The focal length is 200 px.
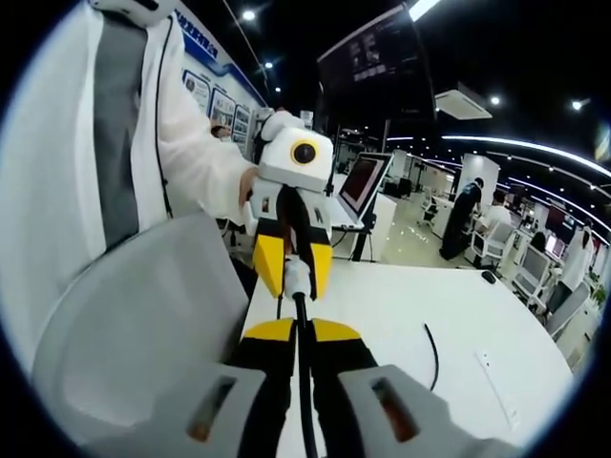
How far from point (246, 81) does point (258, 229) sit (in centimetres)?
383.1

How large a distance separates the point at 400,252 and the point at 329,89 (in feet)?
8.289

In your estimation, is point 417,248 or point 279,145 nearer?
point 279,145

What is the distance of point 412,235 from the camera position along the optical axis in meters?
3.487

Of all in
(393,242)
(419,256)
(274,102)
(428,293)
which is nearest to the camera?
(428,293)

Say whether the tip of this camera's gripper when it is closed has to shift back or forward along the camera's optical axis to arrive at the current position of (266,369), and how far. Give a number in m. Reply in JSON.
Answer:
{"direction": "back", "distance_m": 0.066}

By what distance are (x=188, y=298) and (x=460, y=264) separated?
11.643ft

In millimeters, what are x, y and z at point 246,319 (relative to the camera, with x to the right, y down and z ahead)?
(-127, 192, 393)

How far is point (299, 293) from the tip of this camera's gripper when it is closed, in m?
0.022

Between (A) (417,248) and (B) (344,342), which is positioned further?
(A) (417,248)

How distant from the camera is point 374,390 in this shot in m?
0.048

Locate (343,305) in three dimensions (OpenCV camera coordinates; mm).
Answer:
(96, 191, 480)

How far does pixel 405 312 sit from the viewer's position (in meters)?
0.469

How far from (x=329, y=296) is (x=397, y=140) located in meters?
5.963

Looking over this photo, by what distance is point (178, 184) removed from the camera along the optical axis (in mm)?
291

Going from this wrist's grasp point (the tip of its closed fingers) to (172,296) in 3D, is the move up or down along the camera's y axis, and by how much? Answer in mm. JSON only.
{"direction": "down", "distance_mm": 37}

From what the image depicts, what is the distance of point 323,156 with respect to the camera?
20.1cm

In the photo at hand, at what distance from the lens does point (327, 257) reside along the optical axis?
169mm

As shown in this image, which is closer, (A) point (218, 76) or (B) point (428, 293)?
(B) point (428, 293)

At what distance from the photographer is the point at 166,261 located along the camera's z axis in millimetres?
247

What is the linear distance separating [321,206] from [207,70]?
106.61 inches

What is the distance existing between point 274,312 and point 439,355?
1.341 ft

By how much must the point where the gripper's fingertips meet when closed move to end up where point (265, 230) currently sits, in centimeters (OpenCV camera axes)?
(-3.7, -6.2, 3.8)

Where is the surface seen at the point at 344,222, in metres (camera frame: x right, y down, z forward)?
(0.121, -0.024, 0.624)

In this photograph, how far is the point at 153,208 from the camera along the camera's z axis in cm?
24.0

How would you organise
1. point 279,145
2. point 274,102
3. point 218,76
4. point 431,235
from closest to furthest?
point 279,145, point 218,76, point 431,235, point 274,102

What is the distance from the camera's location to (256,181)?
0.211 metres
